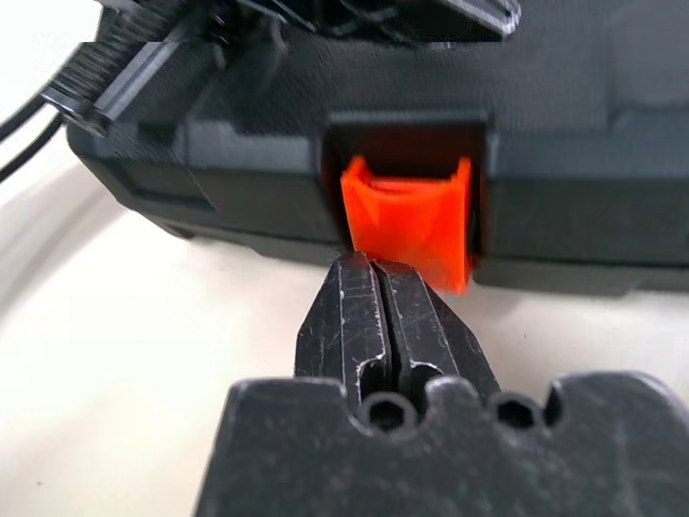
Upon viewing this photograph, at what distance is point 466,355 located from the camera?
6.4 centimetres

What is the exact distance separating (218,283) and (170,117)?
0.058 m

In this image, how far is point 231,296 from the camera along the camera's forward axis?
0.144 metres

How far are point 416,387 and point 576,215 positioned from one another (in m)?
0.052

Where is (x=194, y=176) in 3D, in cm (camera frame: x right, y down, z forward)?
(-3.8, -2.0, 11.1)

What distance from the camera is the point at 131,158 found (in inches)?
4.69

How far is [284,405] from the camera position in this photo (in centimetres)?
5.1

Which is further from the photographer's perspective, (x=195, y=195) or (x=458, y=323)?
(x=195, y=195)

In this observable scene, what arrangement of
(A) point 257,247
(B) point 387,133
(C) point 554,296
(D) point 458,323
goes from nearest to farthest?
(D) point 458,323
(B) point 387,133
(C) point 554,296
(A) point 257,247

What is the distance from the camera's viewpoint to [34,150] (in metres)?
0.217

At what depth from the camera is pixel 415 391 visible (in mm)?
63

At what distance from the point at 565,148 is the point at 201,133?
3.26 inches

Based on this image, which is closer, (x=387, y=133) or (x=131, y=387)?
(x=387, y=133)

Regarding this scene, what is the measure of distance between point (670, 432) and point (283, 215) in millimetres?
85

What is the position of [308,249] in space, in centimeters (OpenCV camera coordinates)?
(-0.9, -0.1, 11.9)

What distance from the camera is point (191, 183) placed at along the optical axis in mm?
115

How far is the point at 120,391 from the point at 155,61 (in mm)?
106

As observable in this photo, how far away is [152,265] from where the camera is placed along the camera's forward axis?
6.47 inches

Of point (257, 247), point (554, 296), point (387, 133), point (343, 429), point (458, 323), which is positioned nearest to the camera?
point (343, 429)

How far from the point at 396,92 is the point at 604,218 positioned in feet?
0.165

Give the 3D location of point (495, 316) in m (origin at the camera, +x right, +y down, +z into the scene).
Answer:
(0.042, 0.017, 0.115)

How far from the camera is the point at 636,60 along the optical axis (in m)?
0.085

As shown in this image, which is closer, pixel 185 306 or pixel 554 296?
pixel 554 296
